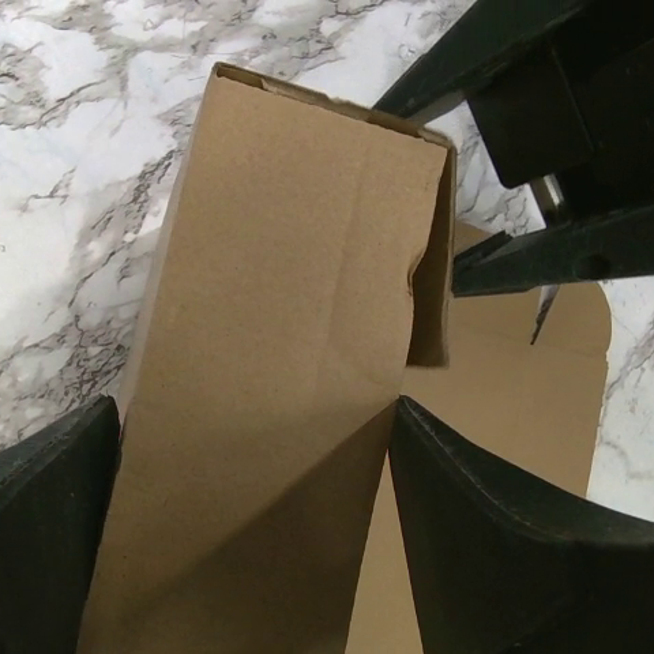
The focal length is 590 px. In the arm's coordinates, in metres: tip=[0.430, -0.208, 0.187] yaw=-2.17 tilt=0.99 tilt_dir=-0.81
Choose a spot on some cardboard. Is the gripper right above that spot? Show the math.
Cardboard: pixel (296, 307)
Where the gripper would land: (250, 408)
Gap right in the picture ≈ 0.005 m
Gap up in the picture ≈ 0.023 m
Picture right, in the arm's axes = (cos(yaw), sin(yaw)) = (cos(-2.17), sin(-2.17)) = (-0.564, -0.826)
Picture up, in the arm's axes = (-sin(yaw), cos(yaw)) = (0.826, -0.564)
Move = gap right * picture right + gap up * picture up = 0.005 * (-0.564, -0.826) + 0.023 * (0.826, -0.564) = (0.016, -0.017) m
New position = tip + move = (0.430, -0.208) + (0.016, -0.017) = (0.446, -0.225) m
Distance to move = sqrt(0.016^2 + (-0.017)^2) = 0.023 m
Lined up (within 0.02 m)? 0.023 >= 0.02, so no
